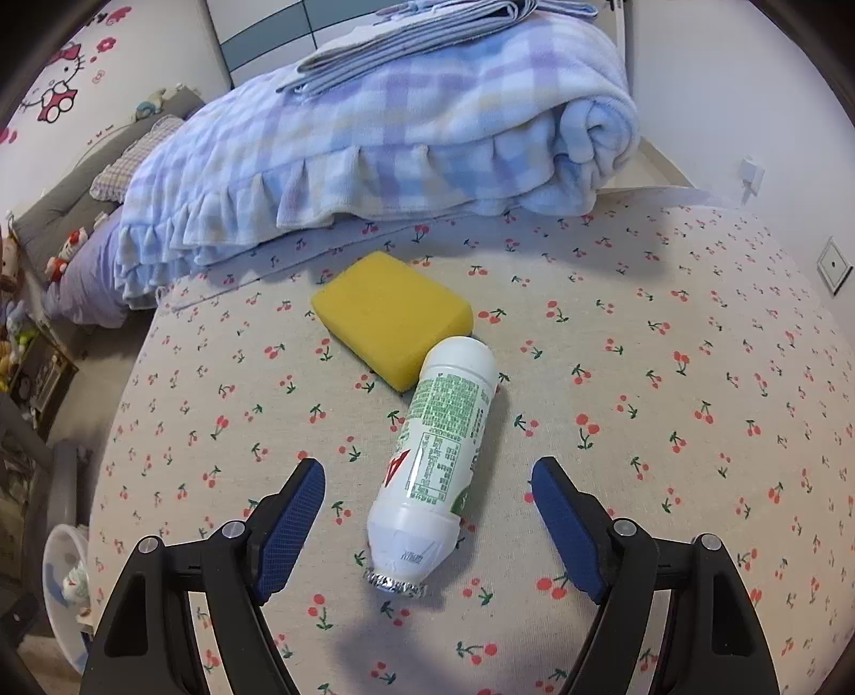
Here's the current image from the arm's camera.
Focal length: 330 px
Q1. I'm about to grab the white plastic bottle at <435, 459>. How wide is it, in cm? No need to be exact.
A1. 3

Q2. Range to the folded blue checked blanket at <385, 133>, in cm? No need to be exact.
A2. 18

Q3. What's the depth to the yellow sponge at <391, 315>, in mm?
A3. 175

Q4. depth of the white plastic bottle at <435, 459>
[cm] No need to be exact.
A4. 12

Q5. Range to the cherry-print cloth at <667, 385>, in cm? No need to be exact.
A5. 16

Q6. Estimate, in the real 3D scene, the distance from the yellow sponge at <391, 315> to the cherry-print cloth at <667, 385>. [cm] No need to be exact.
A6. 16

